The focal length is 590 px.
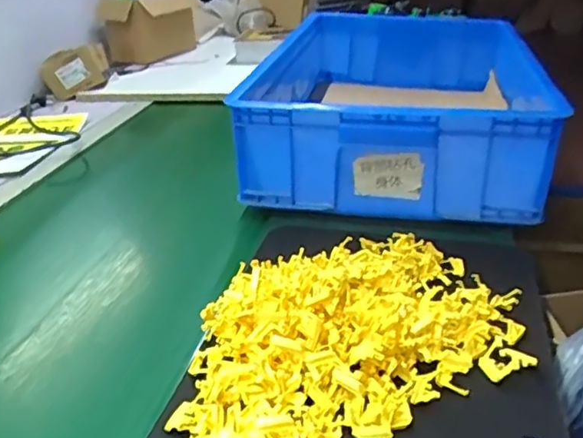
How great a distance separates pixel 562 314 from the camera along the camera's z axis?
683 millimetres

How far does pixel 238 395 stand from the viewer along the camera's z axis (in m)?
0.435

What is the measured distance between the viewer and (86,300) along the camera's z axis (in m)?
0.621

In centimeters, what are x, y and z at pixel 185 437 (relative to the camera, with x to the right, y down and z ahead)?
(-7.6, 15.7, 42.1)

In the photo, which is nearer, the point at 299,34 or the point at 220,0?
the point at 299,34

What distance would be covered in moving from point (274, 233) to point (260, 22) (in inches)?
44.67

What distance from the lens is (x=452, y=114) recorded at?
0.621 meters

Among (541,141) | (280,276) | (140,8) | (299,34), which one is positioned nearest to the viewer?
(280,276)

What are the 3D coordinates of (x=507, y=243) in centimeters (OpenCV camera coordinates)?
(24.2, 2.7, 66.1)

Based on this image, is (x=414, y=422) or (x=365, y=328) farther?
(x=365, y=328)

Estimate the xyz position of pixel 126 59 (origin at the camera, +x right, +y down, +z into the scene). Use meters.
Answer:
(-0.427, -0.412, 1.534)

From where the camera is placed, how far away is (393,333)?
47.2 centimetres

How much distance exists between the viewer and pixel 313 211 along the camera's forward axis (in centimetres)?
72.8

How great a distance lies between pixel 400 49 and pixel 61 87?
73.6 cm

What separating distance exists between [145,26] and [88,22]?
0.173 metres

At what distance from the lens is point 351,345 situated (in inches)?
18.87

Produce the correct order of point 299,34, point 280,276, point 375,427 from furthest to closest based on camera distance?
point 299,34 > point 280,276 > point 375,427

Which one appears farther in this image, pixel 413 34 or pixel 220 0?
pixel 220 0

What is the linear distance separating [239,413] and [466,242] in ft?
1.181

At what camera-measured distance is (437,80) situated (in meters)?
1.178

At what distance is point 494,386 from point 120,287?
1.259ft

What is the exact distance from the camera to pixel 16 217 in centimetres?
83.7

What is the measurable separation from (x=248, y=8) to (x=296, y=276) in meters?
1.336
